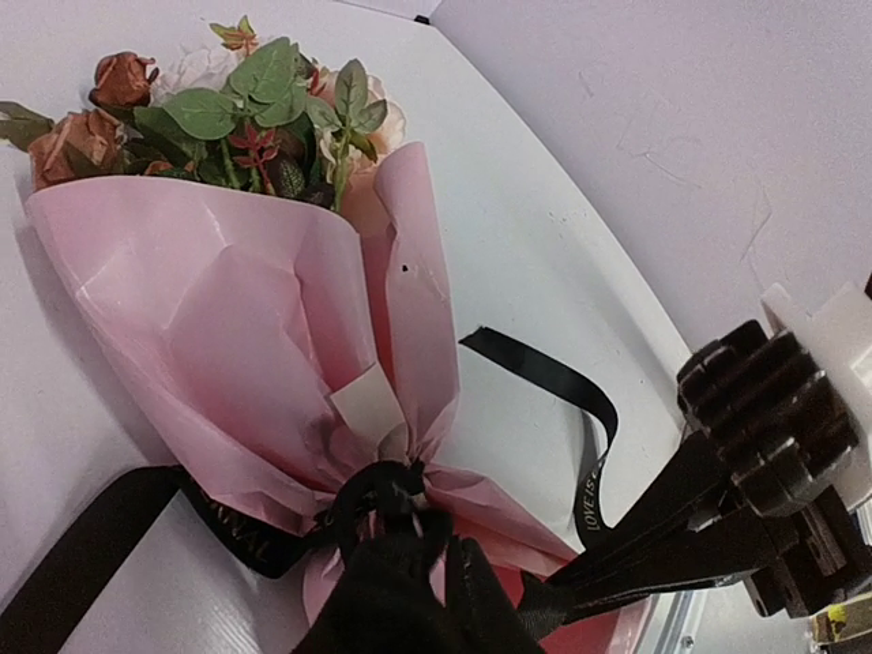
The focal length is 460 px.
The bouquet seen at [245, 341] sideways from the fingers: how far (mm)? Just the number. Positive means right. -65
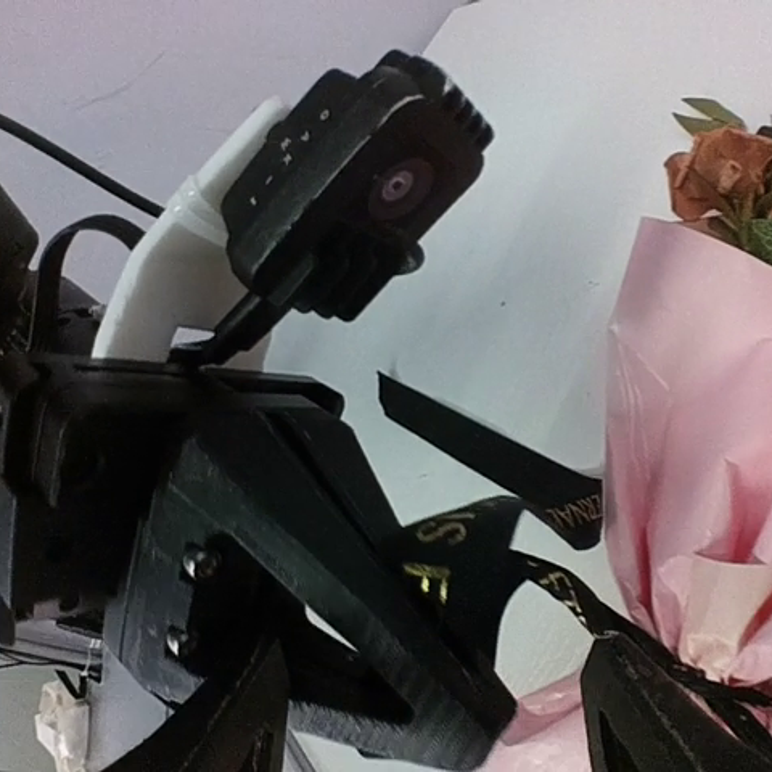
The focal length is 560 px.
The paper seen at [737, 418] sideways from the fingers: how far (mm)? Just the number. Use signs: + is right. 97
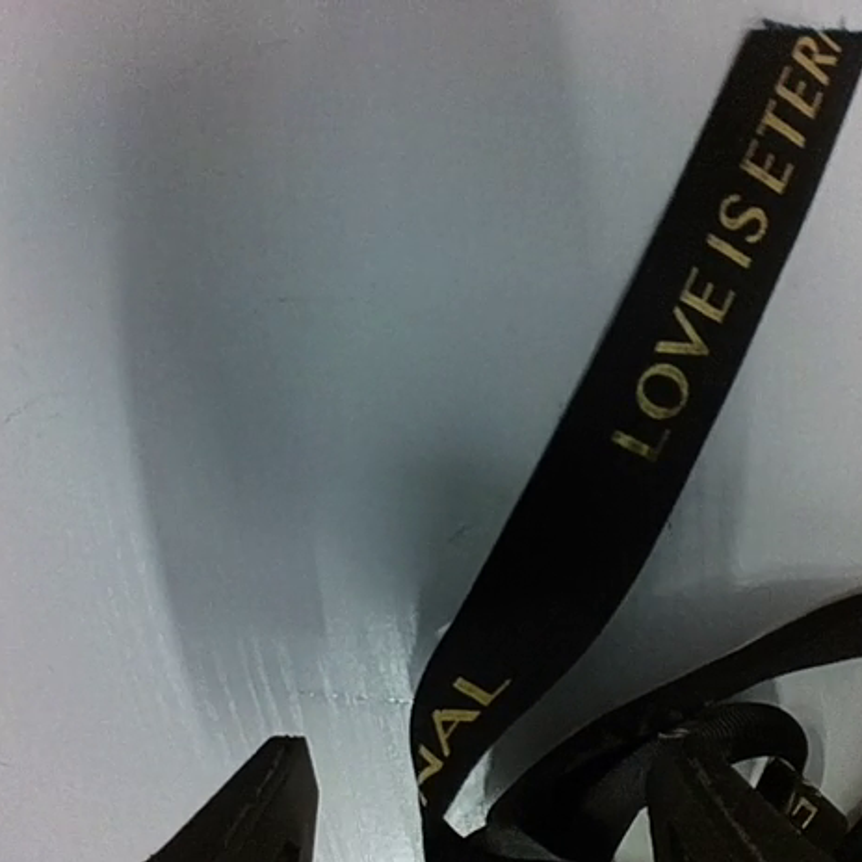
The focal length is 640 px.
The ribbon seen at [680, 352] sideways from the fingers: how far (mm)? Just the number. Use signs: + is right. 33
